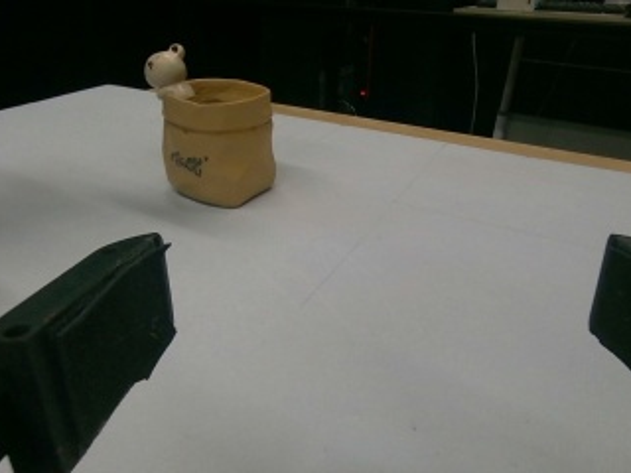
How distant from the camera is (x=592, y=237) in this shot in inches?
11.19

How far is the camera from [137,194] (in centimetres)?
34.3

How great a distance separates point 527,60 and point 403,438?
1.688 m

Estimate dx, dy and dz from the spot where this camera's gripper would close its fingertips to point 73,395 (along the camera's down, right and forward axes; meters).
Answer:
(0.016, -0.050, -0.050)

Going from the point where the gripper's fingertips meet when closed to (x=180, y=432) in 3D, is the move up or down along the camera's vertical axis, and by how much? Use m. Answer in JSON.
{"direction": "down", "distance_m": 0.069}

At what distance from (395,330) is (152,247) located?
15.4cm

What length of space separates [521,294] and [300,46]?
1507 millimetres

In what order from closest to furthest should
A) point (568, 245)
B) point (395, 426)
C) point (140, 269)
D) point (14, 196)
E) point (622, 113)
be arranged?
point (140, 269)
point (395, 426)
point (568, 245)
point (14, 196)
point (622, 113)

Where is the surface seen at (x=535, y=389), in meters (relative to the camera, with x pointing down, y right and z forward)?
(0.067, 0.096, 0.180)

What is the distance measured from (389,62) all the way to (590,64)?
791mm

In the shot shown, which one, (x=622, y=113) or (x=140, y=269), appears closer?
(x=140, y=269)

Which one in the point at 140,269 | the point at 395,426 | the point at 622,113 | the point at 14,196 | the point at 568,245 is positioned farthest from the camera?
the point at 622,113

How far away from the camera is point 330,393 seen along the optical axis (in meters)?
0.182

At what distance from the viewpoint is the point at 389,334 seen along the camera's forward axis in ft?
0.693

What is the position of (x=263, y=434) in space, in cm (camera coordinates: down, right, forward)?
(7.7, -2.0, 16.7)

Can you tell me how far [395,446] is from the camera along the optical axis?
0.161 meters

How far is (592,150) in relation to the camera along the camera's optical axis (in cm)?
148.8

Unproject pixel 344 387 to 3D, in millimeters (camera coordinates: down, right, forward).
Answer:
(65, 13, 185)

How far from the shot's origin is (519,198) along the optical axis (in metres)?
0.334

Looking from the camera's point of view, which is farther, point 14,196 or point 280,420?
point 14,196

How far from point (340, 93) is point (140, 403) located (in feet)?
6.448

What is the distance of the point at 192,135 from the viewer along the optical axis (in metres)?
0.296

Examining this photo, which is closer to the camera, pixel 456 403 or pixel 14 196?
pixel 456 403

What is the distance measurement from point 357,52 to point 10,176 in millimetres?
1866

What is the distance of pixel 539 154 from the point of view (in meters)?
0.457

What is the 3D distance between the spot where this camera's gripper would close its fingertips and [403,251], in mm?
166

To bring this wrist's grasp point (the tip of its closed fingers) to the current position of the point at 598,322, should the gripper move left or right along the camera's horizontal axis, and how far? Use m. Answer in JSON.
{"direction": "right", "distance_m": 0.042}
